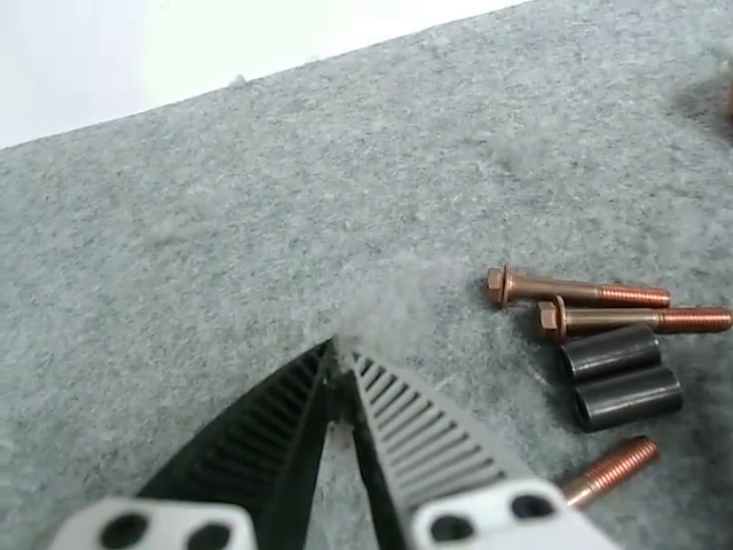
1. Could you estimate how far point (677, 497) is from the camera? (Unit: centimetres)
In camera coordinates, point (677, 497) has a depth of 16.7 centimetres.
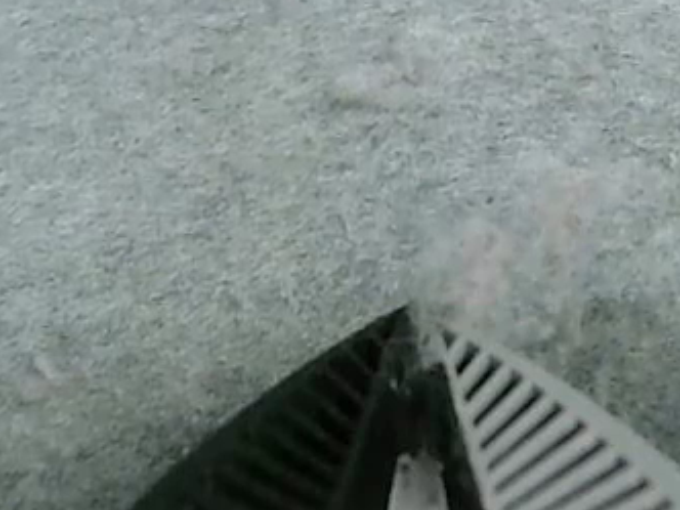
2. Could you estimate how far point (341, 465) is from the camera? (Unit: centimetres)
In camera coordinates, point (341, 465) has a depth of 10.5 centimetres.
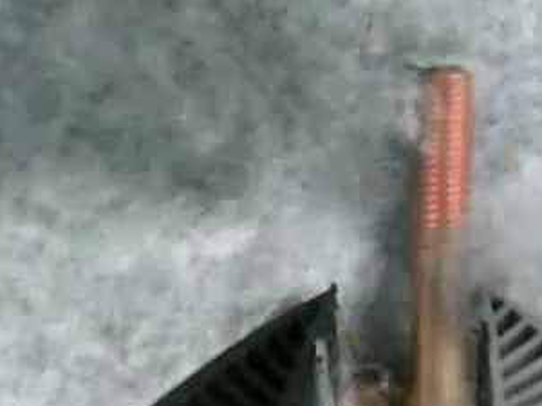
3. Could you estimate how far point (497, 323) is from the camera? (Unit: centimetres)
In camera coordinates, point (497, 323) has a depth of 11.5 centimetres.
